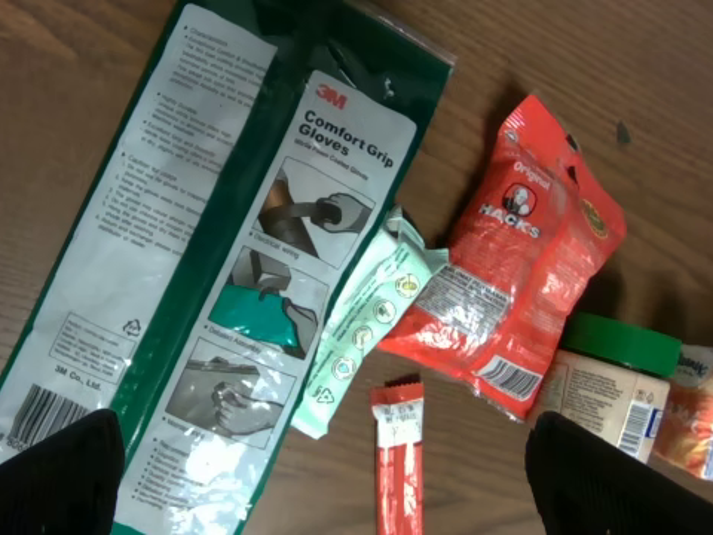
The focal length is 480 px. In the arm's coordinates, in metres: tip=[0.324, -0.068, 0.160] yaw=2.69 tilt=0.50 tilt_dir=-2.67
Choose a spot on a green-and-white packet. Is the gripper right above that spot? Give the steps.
Green-and-white packet: pixel (395, 268)
Going straight down, the gripper lands at: (227, 322)
Offset right in the picture ≈ 0.088 m
Offset up in the picture ≈ 0.024 m
Picture right, in the arm's axes = (cos(yaw), sin(yaw)) = (cos(2.69), sin(2.69)) = (-0.900, 0.436)
Picture up, in the arm's axes = (-sin(yaw), cos(yaw)) = (-0.436, -0.900)
Move = offset right × picture right + offset up × picture up = 0.088 × (-0.900, 0.436) + 0.024 × (-0.436, -0.900) = (-0.090, 0.017) m
Goal = tip + move = (0.324, -0.068) + (-0.090, 0.017) = (0.234, -0.051) m
Distance to move = √((-0.090)² + 0.017²) = 0.092 m
Lined up (within 0.02 m)? 0.092 ≥ 0.02, so no
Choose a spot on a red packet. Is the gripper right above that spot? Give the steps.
Red packet: pixel (395, 400)
Going straight down, the gripper lands at: (227, 322)
Offset right in the picture ≈ 0.101 m
Offset up in the picture ≈ -0.055 m
Picture right, in the arm's axes = (cos(yaw), sin(yaw)) = (cos(2.69), sin(2.69)) = (-0.900, 0.436)
Picture up, in the arm's axes = (-sin(yaw), cos(yaw)) = (-0.436, -0.900)
Move = offset right × picture right + offset up × picture up = 0.101 × (-0.900, 0.436) + (-0.055) × (-0.436, -0.900) = (-0.067, 0.094) m
Goal = tip + move = (0.324, -0.068) + (-0.067, 0.094) = (0.257, 0.026) m
Distance to move = √((-0.067)² + 0.094²) = 0.115 m
Lined up (within 0.02 m)? 0.115 ≥ 0.02, so no
